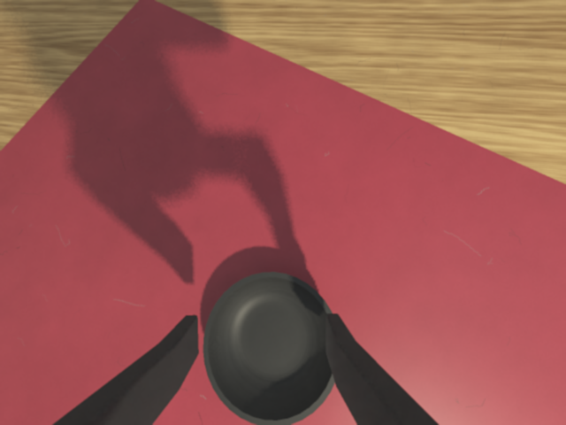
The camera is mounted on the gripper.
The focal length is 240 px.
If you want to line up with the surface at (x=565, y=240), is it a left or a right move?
right

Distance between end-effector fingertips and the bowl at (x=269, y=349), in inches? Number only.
1.4

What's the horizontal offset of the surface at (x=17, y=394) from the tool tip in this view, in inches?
left 6.8

